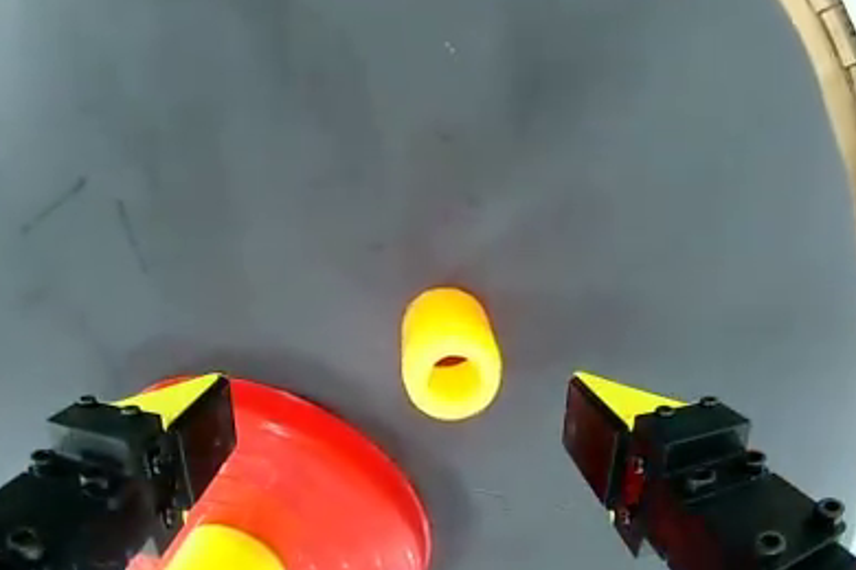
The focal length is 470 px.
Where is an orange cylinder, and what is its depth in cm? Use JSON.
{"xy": [453, 349], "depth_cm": 12.3}
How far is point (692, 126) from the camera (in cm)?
16.1
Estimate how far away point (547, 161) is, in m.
0.164
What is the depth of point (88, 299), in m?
0.175
